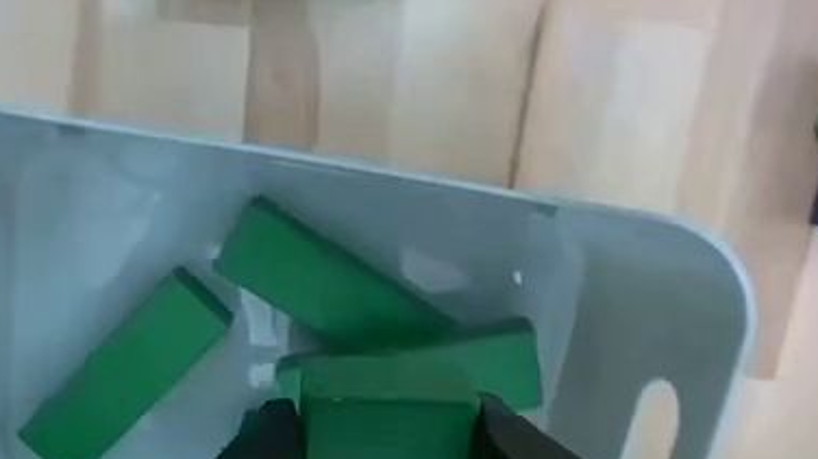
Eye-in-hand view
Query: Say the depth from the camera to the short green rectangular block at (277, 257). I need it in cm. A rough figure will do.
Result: 21 centimetres
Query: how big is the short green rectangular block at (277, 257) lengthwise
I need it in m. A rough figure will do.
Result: 0.06 metres
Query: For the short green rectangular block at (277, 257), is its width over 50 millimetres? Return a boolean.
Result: False
